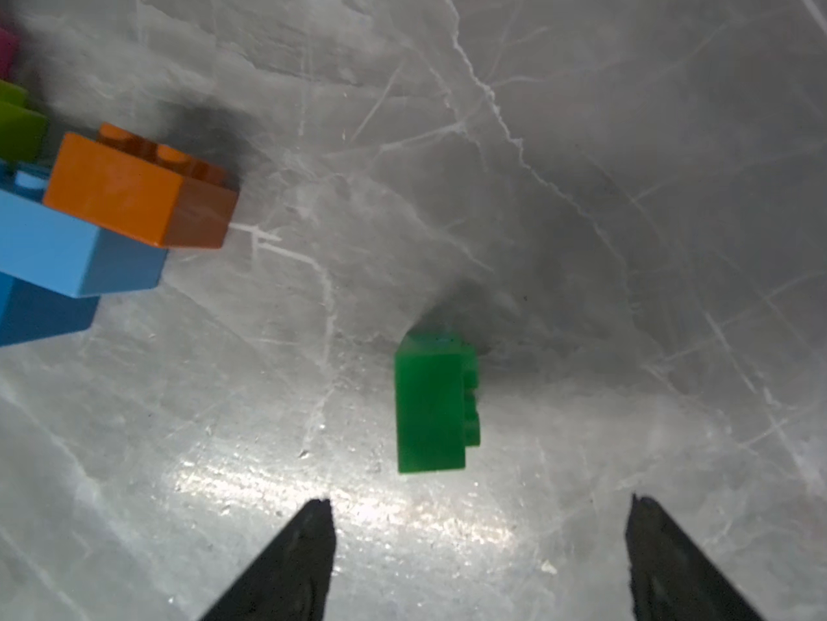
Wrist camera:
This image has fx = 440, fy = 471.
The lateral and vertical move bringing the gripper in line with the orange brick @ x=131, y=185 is 3.7 inches left and 2.2 inches up.
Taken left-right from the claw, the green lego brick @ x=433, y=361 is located 0.4 inches left.
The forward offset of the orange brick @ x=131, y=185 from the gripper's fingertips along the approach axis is 2.1 inches.
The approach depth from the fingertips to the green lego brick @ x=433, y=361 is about 1.3 inches.
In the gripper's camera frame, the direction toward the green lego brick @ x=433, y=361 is up.
